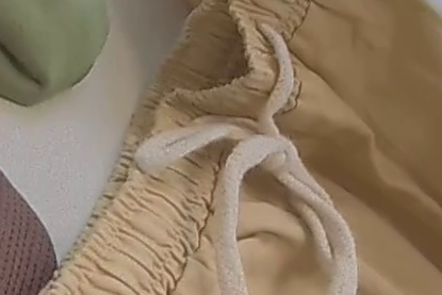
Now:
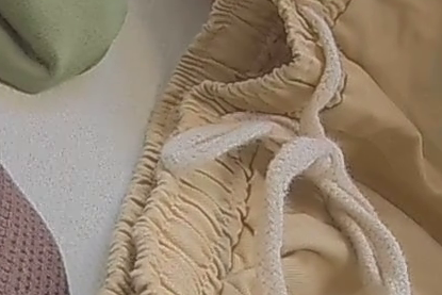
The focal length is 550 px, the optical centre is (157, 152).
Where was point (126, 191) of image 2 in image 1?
[104, 187]
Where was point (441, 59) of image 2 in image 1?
[391, 65]
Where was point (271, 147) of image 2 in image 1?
[230, 146]
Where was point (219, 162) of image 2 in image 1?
[187, 160]
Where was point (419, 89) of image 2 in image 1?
[371, 93]
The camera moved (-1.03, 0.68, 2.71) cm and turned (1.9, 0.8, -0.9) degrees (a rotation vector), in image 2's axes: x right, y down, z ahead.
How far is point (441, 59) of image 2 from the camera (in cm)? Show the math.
Match in image 1: (391, 65)
Lens distortion: too large to triangulate
Depth by eye ≈ 17.5 cm
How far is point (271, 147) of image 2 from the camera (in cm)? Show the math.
Match in image 1: (230, 146)
Lens distortion: small
Without the rotation = (230, 146) rotated by (-1.9, -0.8, 0.9) degrees = (222, 165)
Shift in x = 222 − 271 = -49 px
Pixels from centre = 222 − 157 = 65 px
Depth = (focal length × move right − pixels from centre × move ahead) ÷ shift = (550 × (-1.03) − 65 × 2.71) ÷ (-49) = (-566.5 − 176.15) ÷ (-49) = -742.65 ÷ (-49) = 15.2 cm
